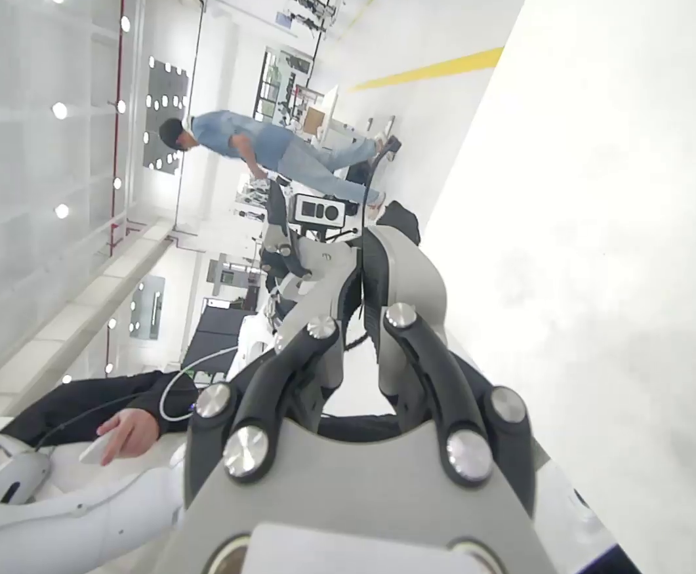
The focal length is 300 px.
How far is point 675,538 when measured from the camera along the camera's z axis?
21.6 centimetres

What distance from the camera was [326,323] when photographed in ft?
0.300

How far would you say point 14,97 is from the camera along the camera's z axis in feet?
11.308

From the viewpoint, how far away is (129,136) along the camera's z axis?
5.516m

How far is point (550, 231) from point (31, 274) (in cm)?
636.0

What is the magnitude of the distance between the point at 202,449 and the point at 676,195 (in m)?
0.353

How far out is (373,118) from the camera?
2.967m

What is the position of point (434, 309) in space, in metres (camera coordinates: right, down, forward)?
(0.028, 0.006, 0.094)

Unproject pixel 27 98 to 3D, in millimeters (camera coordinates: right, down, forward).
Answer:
(-4102, -2438, 3603)

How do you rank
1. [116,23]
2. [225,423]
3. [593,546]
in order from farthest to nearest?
[116,23] → [593,546] → [225,423]

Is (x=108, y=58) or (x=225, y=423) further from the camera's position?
(x=108, y=58)

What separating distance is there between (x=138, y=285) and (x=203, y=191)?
2276 millimetres

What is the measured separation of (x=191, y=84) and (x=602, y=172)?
7336 mm

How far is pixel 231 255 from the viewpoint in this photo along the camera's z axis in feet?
21.801

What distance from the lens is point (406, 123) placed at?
2.213 meters

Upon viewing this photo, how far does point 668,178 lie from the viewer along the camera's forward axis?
8.84 inches

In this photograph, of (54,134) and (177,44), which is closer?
(54,134)

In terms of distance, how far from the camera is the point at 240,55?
209.28 inches

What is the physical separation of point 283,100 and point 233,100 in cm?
104.9

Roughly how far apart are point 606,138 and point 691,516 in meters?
0.314

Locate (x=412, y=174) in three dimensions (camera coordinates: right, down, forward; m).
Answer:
(0.476, -0.834, 2.029)

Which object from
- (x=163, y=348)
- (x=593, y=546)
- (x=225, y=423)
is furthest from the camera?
(x=163, y=348)
